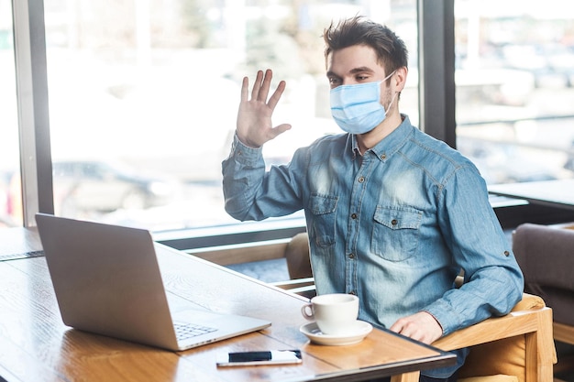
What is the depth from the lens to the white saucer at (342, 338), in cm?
260.1
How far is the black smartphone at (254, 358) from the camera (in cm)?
252.4
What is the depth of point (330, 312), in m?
2.603
